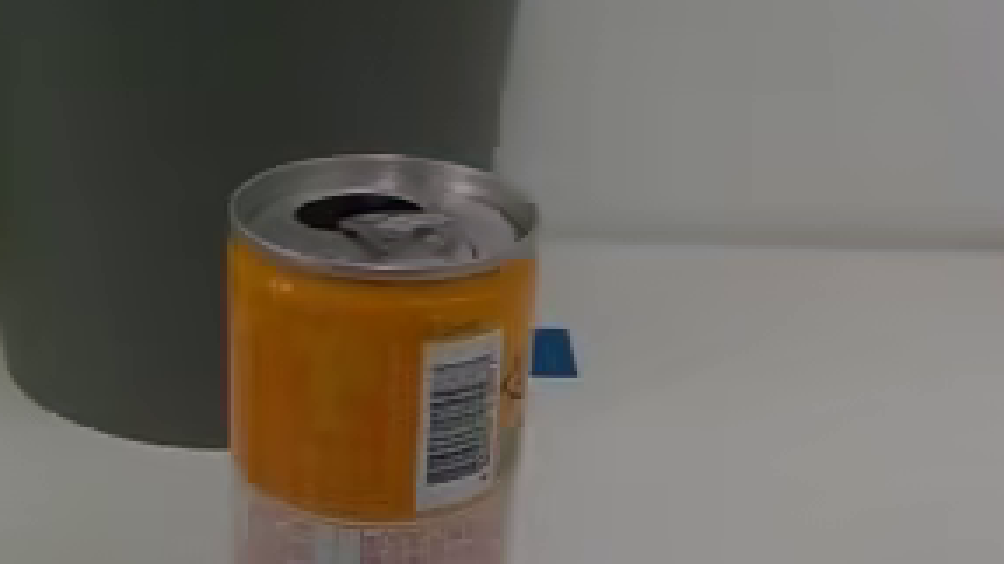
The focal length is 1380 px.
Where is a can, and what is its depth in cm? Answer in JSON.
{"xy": [376, 352], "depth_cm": 21.1}
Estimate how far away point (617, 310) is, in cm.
51.8
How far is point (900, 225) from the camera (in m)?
0.588
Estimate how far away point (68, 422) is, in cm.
42.1
